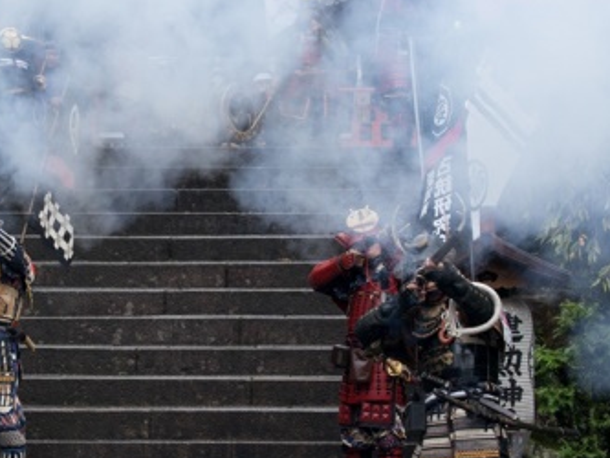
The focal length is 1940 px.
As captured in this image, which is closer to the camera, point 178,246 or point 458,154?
point 458,154

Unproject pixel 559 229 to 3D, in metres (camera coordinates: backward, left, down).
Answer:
(-15.42, -2.00, 0.01)

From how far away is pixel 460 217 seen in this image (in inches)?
499

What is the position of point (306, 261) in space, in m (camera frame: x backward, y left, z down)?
(-16.10, -0.01, 0.27)

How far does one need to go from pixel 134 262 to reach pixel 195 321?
1.23 m

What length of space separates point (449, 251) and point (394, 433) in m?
1.96

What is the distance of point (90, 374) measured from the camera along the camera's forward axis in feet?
47.7

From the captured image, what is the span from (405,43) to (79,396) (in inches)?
184

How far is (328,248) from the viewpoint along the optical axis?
53.7 feet

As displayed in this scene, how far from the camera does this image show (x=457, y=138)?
44.4ft

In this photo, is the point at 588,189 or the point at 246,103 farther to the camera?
the point at 246,103

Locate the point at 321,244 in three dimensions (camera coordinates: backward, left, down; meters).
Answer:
(-16.35, -0.14, 0.13)

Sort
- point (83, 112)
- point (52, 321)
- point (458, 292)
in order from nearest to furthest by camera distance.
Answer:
point (458, 292) < point (52, 321) < point (83, 112)

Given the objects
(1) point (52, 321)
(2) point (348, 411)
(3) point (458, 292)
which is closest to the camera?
(3) point (458, 292)

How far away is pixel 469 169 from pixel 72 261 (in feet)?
13.9

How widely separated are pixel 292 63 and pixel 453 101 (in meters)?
5.76

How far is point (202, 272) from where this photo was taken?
51.7ft

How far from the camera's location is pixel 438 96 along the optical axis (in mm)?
14266

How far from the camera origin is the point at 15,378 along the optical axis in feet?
42.1

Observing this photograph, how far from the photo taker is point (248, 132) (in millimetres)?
18513

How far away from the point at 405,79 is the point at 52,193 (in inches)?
130

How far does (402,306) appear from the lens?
11077 millimetres

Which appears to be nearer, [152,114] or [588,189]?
[588,189]
